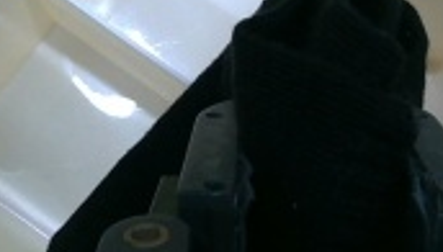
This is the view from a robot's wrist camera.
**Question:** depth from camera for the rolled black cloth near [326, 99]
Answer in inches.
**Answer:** 3.2

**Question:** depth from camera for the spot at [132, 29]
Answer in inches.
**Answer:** 7.3

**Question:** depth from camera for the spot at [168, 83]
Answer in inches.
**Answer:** 5.9

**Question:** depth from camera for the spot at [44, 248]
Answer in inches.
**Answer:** 6.8

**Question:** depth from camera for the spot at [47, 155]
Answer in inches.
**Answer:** 7.0

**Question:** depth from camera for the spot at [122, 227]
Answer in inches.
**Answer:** 2.8

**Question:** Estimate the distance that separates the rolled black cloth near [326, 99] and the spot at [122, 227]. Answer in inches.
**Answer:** 1.3

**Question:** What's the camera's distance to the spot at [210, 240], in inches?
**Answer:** 2.9

